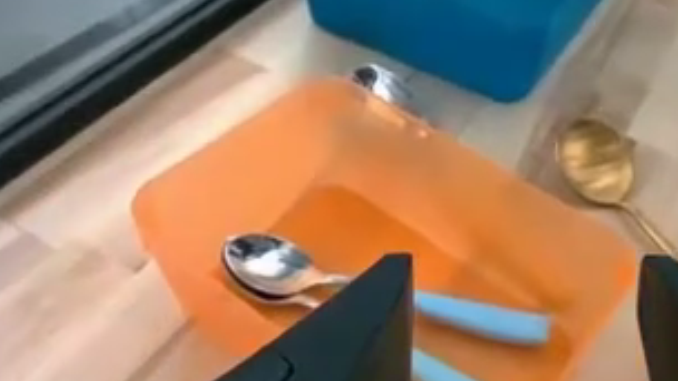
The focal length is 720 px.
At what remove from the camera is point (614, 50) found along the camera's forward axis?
49.5 cm

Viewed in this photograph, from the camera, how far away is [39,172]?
0.42m

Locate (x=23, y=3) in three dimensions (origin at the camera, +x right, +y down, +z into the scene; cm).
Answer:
(-80.4, -48.8, 200.6)

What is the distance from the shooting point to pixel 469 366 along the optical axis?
1.070 feet

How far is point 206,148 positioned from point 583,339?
192mm

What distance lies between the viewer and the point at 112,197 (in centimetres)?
40.4

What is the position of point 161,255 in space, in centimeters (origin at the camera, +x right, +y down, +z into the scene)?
(-7.1, 2.6, 31.4)

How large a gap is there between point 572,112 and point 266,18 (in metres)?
0.22

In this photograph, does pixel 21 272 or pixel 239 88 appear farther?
pixel 239 88

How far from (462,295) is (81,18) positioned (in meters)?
1.82

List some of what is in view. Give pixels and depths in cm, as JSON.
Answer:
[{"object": "orange bin", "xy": [192, 206], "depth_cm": 34.7}]

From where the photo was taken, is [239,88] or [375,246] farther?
[239,88]

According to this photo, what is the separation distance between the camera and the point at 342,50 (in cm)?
49.3

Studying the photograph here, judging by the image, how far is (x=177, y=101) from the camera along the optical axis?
1.503 feet

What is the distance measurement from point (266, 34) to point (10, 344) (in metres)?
0.25

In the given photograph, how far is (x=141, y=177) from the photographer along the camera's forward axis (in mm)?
414

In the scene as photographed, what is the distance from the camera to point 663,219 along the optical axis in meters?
0.39

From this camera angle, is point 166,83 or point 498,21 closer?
point 498,21
